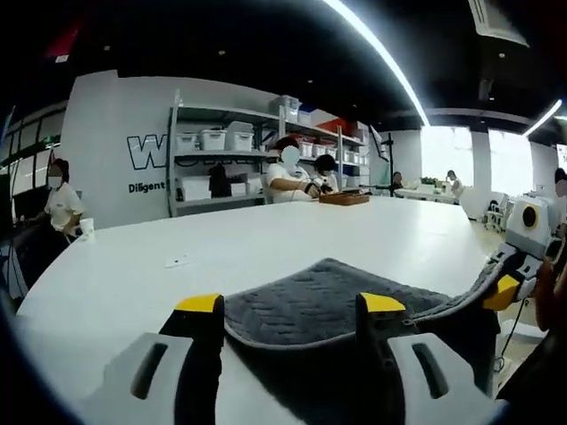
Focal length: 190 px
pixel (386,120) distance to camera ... 4.59 m
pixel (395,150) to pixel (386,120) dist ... 1.07 m
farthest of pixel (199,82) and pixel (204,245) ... pixel (199,82)
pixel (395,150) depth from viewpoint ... 5.10 m
